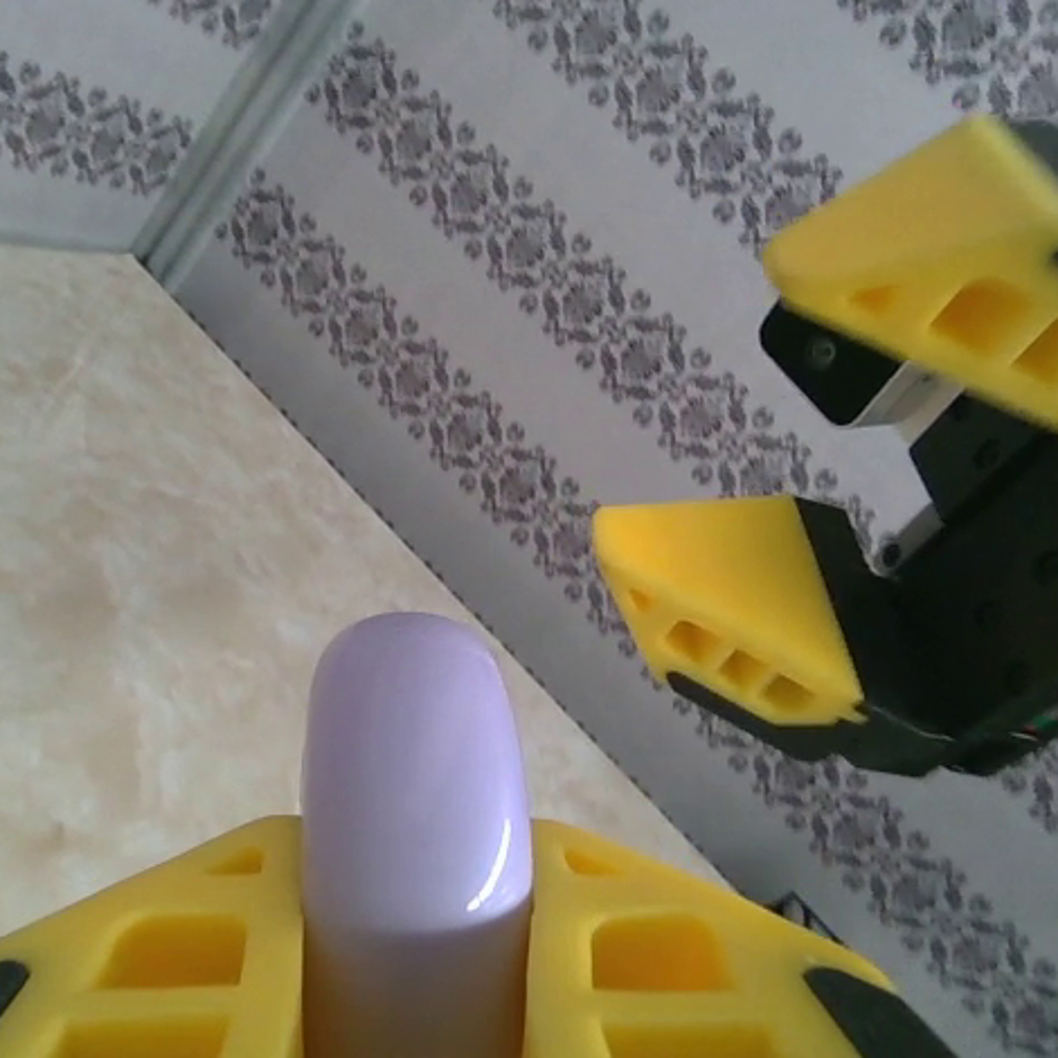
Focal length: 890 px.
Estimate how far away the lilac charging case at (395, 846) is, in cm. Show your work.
Physical size: about 1.9 cm
Endpoints: (302, 846), (532, 846)
Apparent size = 532 - 302 = 230 px
Distance = focal length * physical size / apparent size = 890 * 1.9 / 230 = 7.4 cm
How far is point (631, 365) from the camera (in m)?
0.64
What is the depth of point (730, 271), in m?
0.60
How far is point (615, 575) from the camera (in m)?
0.18
